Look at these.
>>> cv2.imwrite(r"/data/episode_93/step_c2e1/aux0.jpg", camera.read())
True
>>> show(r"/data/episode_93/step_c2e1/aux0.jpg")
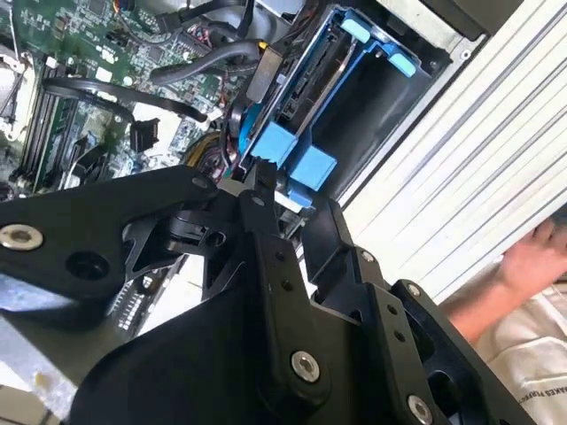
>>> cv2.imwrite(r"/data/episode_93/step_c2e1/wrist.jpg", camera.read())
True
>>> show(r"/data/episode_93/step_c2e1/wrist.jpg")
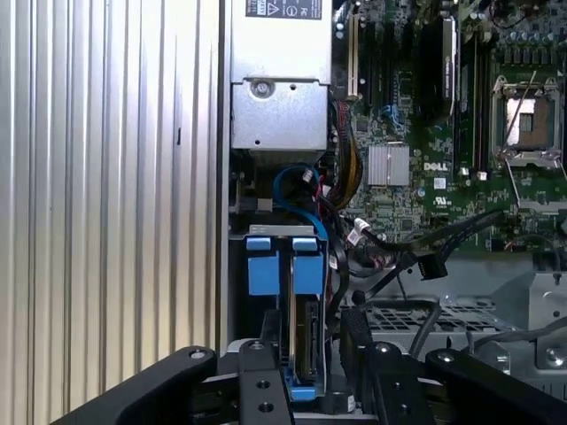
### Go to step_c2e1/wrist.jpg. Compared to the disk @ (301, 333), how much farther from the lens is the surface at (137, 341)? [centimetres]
14.8 centimeters

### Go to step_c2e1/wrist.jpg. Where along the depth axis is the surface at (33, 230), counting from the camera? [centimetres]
39.0 centimeters

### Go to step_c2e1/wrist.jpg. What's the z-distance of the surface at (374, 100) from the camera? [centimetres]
37.2 centimeters

